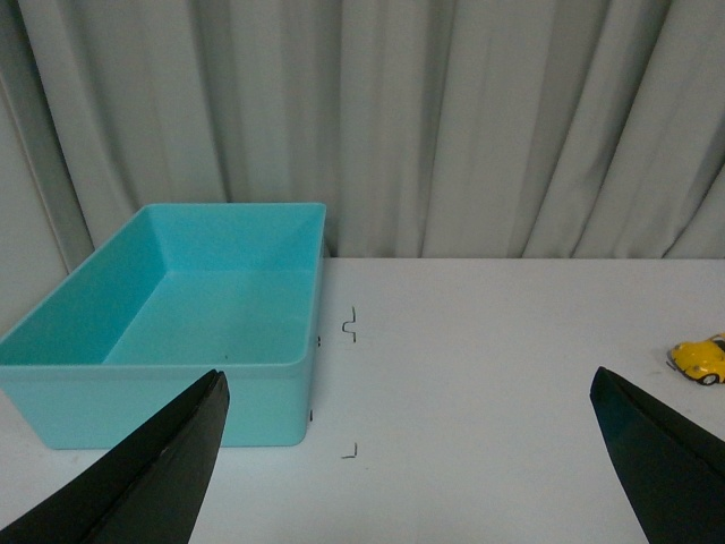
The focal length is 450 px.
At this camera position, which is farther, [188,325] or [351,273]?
[351,273]

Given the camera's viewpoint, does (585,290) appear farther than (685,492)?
Yes

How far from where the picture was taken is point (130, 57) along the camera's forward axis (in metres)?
0.512

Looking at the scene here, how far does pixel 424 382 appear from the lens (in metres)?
0.458

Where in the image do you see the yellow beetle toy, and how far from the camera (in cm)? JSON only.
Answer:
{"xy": [701, 358], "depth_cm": 45.6}

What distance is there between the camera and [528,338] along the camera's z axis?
20.86 inches

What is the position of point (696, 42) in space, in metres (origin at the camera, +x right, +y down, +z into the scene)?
(0.374, -0.264, 0.503)

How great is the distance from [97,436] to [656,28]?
0.704m

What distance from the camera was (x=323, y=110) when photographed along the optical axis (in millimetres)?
549

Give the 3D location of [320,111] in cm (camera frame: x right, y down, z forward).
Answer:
(-5.1, -20.3, 54.9)

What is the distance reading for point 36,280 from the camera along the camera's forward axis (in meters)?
0.548

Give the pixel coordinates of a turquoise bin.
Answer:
(171,367)

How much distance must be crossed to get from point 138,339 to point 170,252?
0.493 feet

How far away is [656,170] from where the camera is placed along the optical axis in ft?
1.917

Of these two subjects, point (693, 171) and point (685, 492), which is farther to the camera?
point (693, 171)

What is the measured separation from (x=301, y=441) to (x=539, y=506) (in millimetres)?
200

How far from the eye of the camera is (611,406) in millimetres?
94

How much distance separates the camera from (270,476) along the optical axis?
1.199ft

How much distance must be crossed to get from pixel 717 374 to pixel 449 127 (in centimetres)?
39.0
